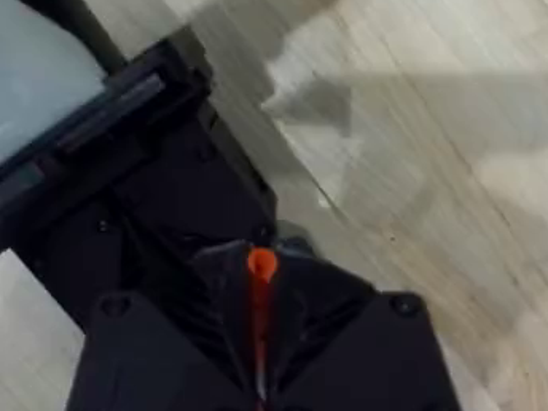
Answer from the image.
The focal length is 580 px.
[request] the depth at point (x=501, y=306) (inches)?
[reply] 12.1in
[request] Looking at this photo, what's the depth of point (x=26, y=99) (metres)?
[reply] 0.159m
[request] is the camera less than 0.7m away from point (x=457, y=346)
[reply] yes
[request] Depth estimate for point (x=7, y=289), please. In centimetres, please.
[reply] 32.9cm
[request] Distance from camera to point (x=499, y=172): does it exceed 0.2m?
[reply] yes
